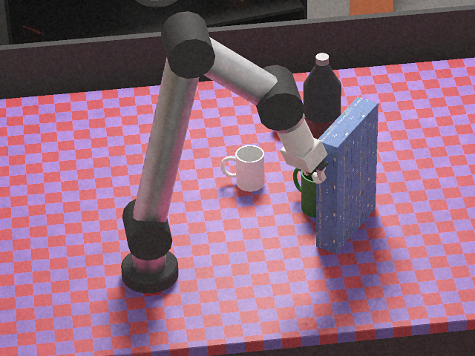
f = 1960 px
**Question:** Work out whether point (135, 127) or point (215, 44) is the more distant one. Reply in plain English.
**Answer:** Point (135, 127) is further.

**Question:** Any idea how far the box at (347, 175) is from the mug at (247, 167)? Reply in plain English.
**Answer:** It comes to 32 cm.

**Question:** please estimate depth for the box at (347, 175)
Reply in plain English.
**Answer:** 432 cm from the camera.

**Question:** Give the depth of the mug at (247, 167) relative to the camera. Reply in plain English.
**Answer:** About 455 cm.

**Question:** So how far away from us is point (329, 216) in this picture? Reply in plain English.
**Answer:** I'd estimate 435 cm.

